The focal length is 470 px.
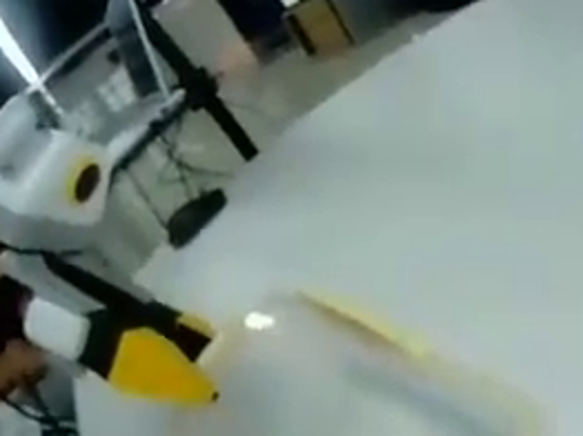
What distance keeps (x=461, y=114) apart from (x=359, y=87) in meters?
0.313

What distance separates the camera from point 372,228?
1.280 ft

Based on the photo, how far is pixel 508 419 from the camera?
0.603 feet

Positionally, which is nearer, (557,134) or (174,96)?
(557,134)

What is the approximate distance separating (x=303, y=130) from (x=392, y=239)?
40.7 centimetres

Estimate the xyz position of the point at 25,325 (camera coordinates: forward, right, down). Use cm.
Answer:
(19.8, -13.1, 3.9)

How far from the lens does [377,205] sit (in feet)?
1.361

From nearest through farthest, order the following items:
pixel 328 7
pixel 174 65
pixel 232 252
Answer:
pixel 232 252, pixel 174 65, pixel 328 7

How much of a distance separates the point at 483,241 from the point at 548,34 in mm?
438

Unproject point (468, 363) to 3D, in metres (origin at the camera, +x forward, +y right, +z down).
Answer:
(0.229, 0.094, 0.077)

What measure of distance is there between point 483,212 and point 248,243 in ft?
0.881

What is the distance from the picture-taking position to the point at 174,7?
5.223 m

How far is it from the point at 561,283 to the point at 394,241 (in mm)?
144

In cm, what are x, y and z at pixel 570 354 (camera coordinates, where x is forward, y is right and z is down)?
(19.5, 13.6, 6.3)

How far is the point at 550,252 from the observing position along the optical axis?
0.255m

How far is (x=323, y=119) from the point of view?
71.8 cm

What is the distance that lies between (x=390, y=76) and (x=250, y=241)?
37.4cm

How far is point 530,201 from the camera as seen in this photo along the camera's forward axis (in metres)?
0.301

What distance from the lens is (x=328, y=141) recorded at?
625mm

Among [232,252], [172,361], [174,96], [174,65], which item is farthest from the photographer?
[174,65]

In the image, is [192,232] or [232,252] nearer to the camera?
[232,252]

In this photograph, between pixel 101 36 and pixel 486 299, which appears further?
pixel 101 36

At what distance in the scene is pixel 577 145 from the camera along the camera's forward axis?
323 mm
